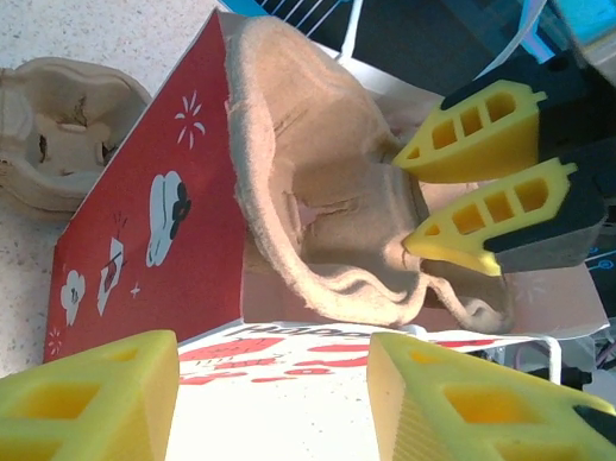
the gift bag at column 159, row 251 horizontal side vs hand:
left
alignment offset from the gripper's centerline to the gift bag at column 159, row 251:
4 cm to the left; 3 cm down
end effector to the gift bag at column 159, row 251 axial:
8 cm
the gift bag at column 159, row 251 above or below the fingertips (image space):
above
